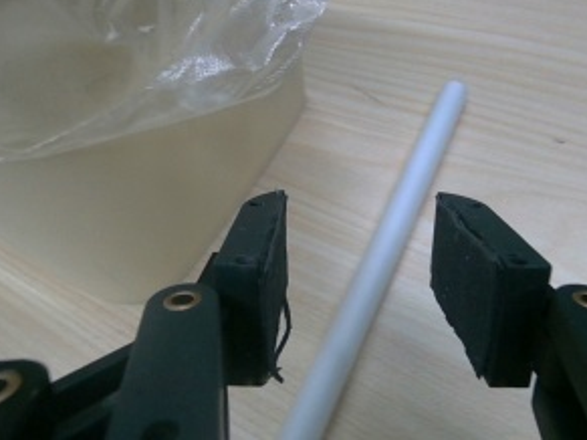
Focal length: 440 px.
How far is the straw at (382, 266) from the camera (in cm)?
16.8
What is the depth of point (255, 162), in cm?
18.7
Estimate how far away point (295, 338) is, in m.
0.153
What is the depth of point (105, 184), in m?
0.119
